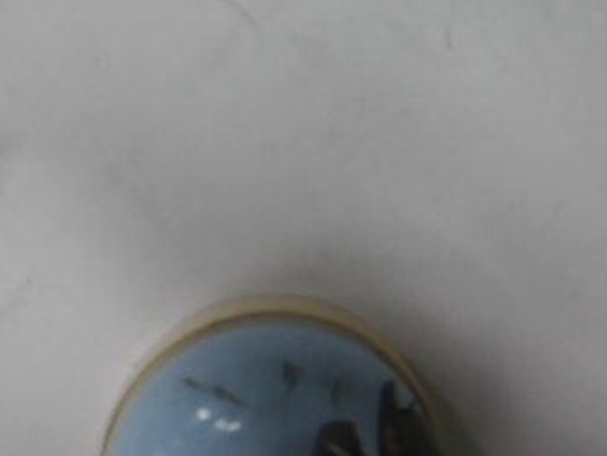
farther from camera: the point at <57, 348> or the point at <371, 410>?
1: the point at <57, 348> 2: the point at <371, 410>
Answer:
1
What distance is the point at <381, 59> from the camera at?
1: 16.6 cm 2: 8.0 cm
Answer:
1
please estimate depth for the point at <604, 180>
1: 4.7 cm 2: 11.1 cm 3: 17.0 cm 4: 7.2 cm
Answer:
3
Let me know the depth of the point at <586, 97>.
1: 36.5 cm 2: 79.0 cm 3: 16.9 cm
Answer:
3
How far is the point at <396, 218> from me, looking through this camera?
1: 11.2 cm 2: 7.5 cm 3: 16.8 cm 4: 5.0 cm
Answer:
3
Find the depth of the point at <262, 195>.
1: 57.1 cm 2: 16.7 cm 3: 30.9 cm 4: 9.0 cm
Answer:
2
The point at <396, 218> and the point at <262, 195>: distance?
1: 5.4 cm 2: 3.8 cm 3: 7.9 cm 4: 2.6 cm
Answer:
4
